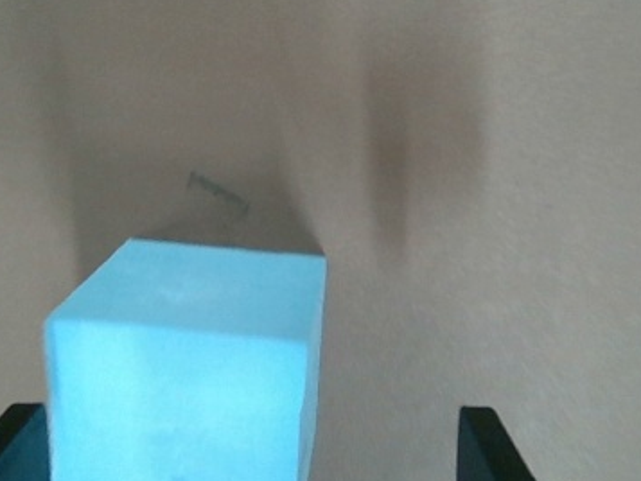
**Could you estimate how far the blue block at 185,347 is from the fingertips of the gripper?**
36 millimetres.

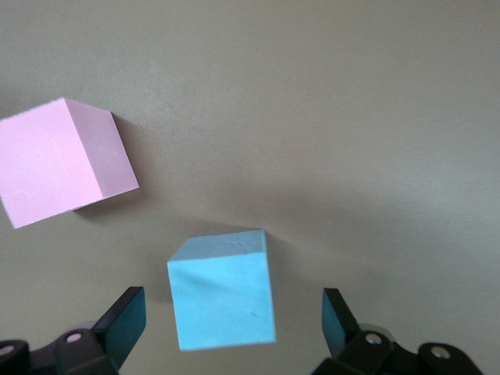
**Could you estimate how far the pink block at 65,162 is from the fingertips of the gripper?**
129 millimetres.

